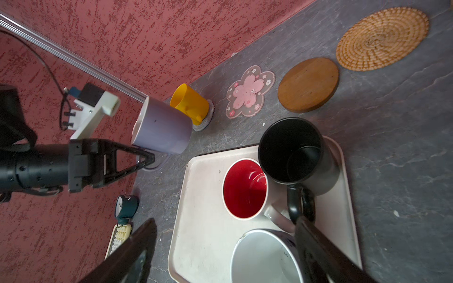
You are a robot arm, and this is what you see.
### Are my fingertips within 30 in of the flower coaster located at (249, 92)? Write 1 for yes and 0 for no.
1

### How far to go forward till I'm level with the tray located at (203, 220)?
The tray located at (203, 220): 7.6 in.

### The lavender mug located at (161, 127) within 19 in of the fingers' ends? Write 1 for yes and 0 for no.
1

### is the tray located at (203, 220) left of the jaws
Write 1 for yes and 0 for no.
1

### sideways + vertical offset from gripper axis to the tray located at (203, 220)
You'd move 1.9 in left and 9.5 in down.

